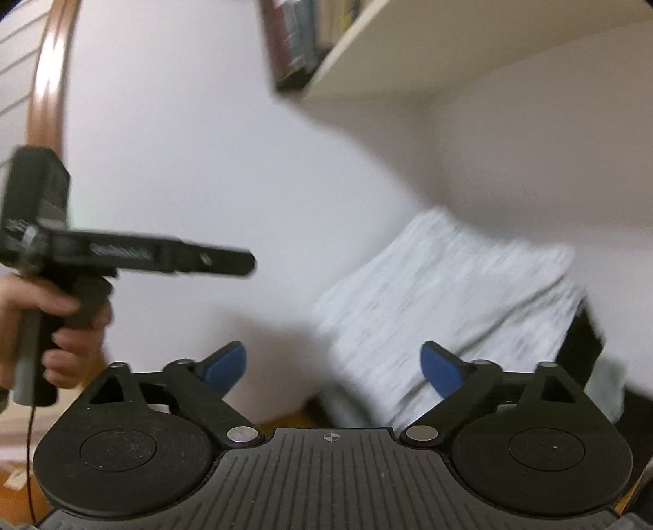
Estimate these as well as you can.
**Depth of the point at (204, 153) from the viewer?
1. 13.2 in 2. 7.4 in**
1. 13.2 in

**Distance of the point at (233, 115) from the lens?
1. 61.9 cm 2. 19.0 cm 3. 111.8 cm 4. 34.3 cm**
4. 34.3 cm

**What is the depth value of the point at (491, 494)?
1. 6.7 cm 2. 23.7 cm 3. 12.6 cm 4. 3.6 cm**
4. 3.6 cm

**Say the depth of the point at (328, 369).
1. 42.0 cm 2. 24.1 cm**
1. 42.0 cm

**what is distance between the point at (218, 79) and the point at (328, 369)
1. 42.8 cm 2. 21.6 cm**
1. 42.8 cm

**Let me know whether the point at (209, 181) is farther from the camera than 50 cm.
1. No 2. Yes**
1. No

